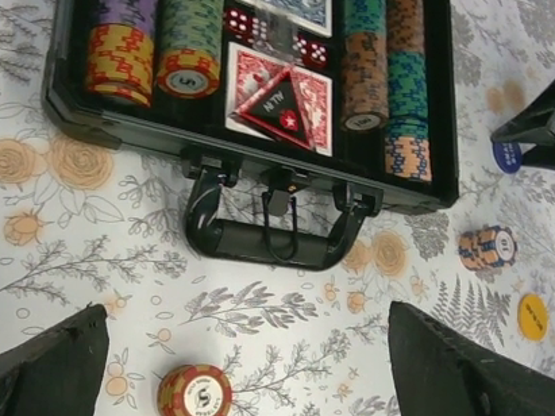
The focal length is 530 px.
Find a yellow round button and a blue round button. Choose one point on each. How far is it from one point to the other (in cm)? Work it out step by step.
Yellow round button: pixel (531, 309), depth: about 54.6 cm
Blue round button: pixel (507, 151), depth: about 56.3 cm
Offset in the image plane: about 16.8 cm
Depth offset = 56.3 - 54.6 = 1.7 cm
Distance = sqrt(offset in the image plane^2 + depth offset^2) = sqrt(16.8^2 + 1.7^2) = 16.9 cm
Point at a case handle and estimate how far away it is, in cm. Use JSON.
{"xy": [215, 238], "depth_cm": 34.2}
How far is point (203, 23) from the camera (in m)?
0.329
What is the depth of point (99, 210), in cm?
32.6
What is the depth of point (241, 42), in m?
0.373
